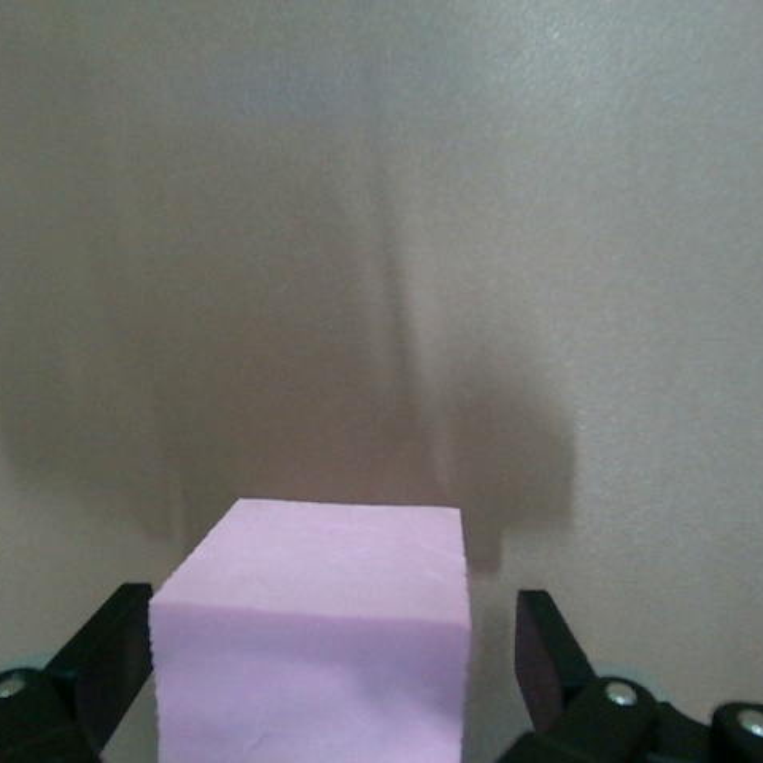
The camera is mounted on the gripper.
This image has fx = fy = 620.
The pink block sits 5.3 centimetres from the gripper's fingertips.
